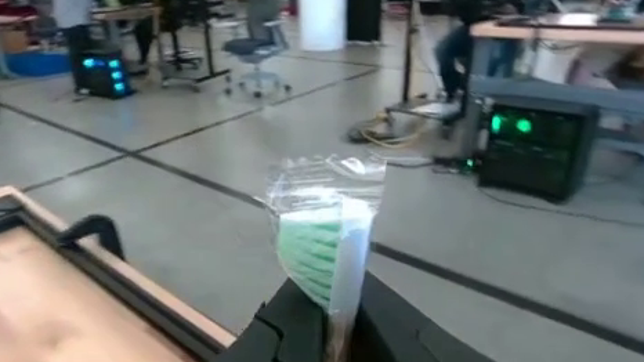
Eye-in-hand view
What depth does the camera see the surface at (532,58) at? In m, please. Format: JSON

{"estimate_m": 2.74}

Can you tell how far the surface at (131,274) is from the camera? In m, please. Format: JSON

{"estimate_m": 0.51}

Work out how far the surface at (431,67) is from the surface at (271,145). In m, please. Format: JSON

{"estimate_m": 1.69}

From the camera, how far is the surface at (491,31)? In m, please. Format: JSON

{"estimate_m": 2.58}

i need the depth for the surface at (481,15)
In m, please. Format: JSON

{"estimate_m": 2.97}

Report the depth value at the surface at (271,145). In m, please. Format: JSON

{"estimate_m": 3.29}

